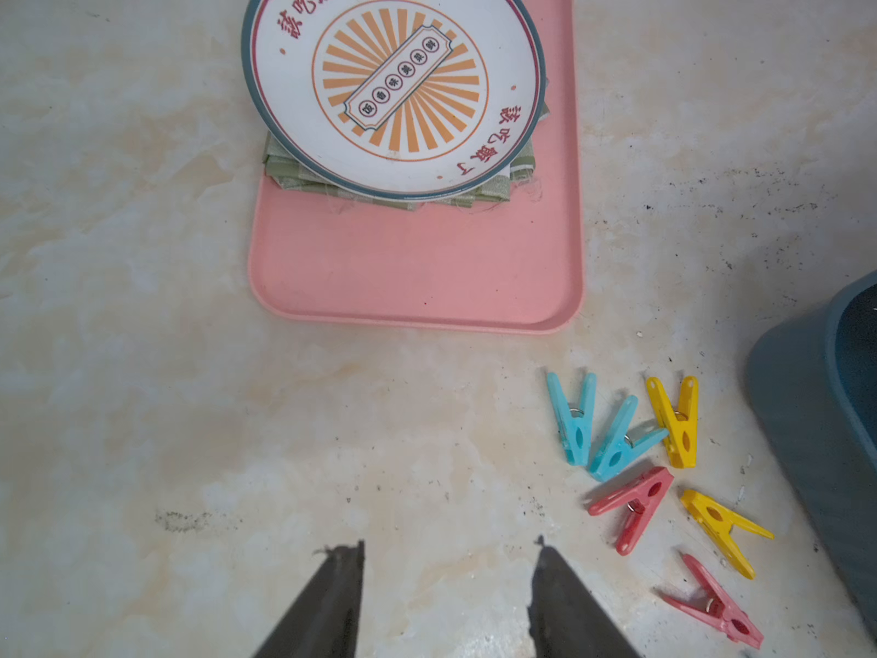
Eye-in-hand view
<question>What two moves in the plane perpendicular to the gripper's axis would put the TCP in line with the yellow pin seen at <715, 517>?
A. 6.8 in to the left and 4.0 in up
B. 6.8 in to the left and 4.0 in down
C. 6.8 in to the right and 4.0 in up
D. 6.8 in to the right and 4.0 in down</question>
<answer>D</answer>
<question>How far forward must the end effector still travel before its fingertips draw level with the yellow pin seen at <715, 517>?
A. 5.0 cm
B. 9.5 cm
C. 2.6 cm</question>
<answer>B</answer>
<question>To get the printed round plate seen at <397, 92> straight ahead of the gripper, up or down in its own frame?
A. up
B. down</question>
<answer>A</answer>
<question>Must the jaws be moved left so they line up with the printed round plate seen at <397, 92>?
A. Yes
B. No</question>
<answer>A</answer>
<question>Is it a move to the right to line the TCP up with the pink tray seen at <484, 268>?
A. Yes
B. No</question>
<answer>A</answer>
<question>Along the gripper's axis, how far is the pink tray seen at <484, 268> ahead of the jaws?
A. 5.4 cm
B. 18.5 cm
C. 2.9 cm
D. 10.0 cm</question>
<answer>B</answer>
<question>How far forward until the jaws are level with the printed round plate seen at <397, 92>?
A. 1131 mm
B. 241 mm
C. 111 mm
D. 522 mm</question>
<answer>B</answer>
